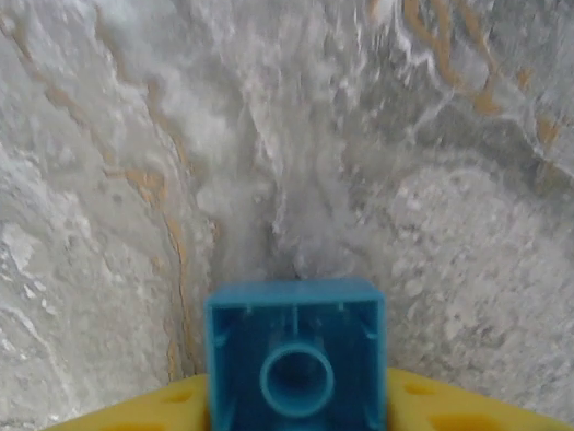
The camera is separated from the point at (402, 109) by 9.7 centimetres.
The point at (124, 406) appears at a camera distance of 7.4 centimetres.
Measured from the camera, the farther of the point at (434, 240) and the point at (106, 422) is the point at (434, 240).
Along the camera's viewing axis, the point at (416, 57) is 9.7 centimetres out.
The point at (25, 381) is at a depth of 10.0 centimetres.
